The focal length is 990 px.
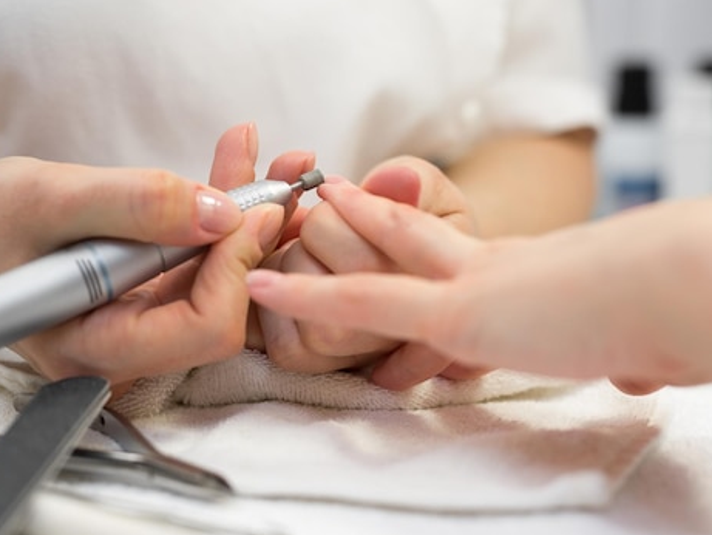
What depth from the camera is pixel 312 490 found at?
1.13 feet

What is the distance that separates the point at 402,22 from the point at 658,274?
401 millimetres

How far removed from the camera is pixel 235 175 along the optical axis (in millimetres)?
469

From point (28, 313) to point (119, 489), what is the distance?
8cm

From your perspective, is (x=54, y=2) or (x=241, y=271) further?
(x=54, y=2)

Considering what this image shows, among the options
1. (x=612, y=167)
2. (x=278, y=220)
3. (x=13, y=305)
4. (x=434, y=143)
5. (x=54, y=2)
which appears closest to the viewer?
(x=13, y=305)

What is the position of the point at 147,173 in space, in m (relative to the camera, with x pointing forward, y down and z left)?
(0.38, -0.04, 0.08)

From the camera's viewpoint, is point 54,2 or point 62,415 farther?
point 54,2

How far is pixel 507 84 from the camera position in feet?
2.74

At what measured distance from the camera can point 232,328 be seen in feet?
1.29

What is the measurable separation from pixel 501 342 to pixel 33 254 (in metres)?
0.19

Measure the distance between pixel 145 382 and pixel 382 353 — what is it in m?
0.11

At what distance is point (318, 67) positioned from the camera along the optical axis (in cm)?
63

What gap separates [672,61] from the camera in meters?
1.28

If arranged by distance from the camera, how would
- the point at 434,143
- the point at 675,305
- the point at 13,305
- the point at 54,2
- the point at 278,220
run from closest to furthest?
the point at 675,305, the point at 13,305, the point at 278,220, the point at 54,2, the point at 434,143

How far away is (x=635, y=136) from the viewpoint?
48.3 inches

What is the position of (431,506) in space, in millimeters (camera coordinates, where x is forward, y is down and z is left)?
(333, 80, -25)

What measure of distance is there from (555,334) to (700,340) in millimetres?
47

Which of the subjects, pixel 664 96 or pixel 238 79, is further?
pixel 664 96

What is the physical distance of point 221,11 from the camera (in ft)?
1.95

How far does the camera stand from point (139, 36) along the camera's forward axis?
57 centimetres

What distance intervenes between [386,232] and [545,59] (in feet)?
1.61

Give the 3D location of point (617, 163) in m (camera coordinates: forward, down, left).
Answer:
(1.21, -0.13, -0.32)
